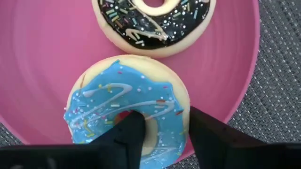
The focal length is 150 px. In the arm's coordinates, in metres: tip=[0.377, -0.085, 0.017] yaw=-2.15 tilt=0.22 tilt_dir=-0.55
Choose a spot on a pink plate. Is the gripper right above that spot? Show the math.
Pink plate: pixel (42, 70)
Where the gripper would land: (166, 111)
Gap right in the image ≈ -0.099 m
Gap up in the image ≈ 0.029 m
Image right, in the arm's axes = (cos(yaw), sin(yaw)) = (cos(-2.15), sin(-2.15)) = (-0.547, -0.837)
Image up, in the arm's axes = (-sin(yaw), cos(yaw)) = (0.837, -0.547)
Move = gap right × image right + gap up × image up = -0.099 × (-0.547, -0.837) + 0.029 × (0.837, -0.547) = (0.078, 0.067) m
New position = tip + move = (0.377, -0.085) + (0.078, 0.067) = (0.455, -0.018) m
Length of the move = √(0.078² + 0.067²) = 0.103 m
Lined up (within 0.02 m)? 0.103 ≥ 0.02, so no
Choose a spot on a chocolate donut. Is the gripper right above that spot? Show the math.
Chocolate donut: pixel (153, 21)
Where the gripper would land: (166, 111)
Gap right in the image ≈ -0.009 m
Gap up in the image ≈ 0.060 m
Image right, in the arm's axes = (cos(yaw), sin(yaw)) = (cos(-2.15), sin(-2.15)) = (-0.547, -0.837)
Image up, in the arm's axes = (-sin(yaw), cos(yaw)) = (0.837, -0.547)
Move = gap right × image right + gap up × image up = -0.009 × (-0.547, -0.837) + 0.060 × (0.837, -0.547) = (0.055, -0.025) m
New position = tip + move = (0.377, -0.085) + (0.055, -0.025) = (0.432, -0.110) m
Length of the move = √(0.055² + (-0.025)²) = 0.060 m
Lined up (within 0.02 m)? 0.060 ≥ 0.02, so no
